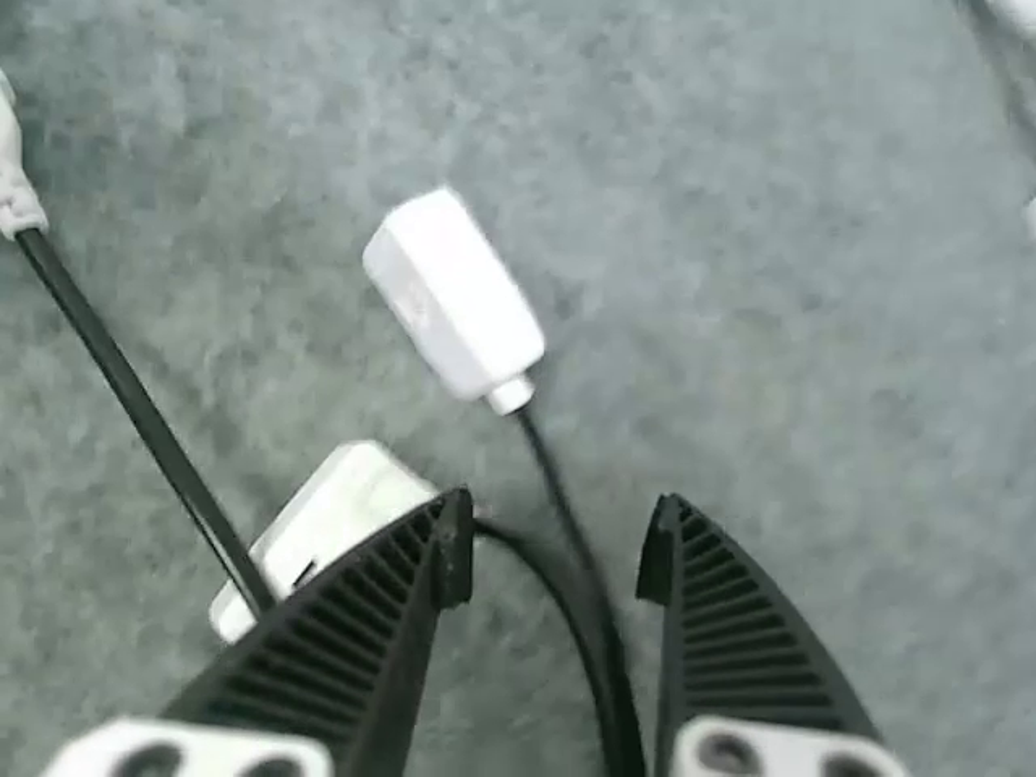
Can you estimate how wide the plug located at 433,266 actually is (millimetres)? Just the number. 31
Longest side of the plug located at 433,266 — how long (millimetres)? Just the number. 57
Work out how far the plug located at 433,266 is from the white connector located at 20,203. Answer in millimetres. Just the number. 93
